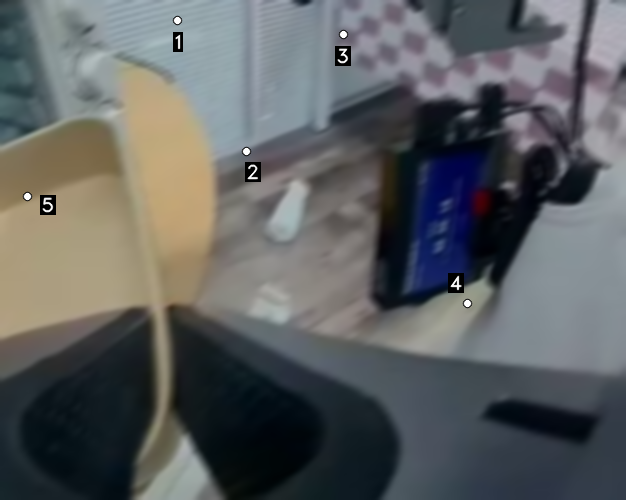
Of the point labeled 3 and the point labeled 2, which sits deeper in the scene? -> point labeled 2
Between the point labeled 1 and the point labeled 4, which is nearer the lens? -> point labeled 1
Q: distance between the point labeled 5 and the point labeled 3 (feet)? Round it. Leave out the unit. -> 4
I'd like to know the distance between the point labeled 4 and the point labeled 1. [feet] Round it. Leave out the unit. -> 4
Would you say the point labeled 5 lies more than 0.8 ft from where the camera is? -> no
